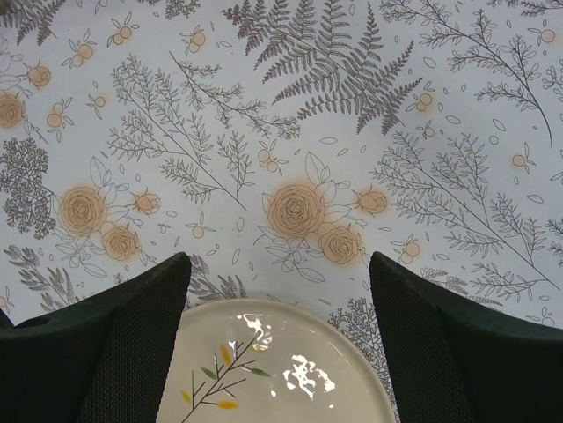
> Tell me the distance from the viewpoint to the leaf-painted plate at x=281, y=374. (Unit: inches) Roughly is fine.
Depth: 10 inches.
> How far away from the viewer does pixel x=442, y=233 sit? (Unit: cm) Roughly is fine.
Estimated at 25 centimeters.
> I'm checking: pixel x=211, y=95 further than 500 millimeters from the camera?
no
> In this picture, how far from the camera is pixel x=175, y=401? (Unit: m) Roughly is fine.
Its depth is about 0.26 meters.
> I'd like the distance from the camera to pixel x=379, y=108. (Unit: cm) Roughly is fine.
25 centimeters.
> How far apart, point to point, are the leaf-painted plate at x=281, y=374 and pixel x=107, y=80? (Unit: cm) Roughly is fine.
Around 27 centimeters.
